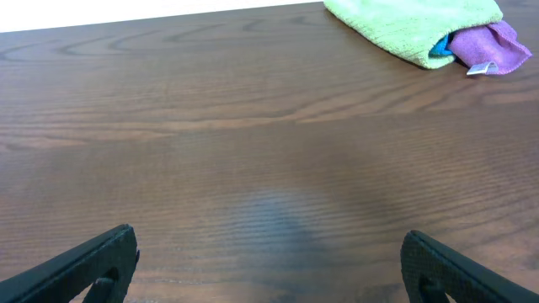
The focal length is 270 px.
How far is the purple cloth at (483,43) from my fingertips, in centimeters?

About 40.5 centimeters

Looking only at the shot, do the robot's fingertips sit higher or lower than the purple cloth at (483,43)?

Lower

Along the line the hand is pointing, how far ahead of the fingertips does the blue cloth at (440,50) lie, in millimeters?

About 311 millimeters

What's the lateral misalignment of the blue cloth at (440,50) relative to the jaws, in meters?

Right by 0.228 meters

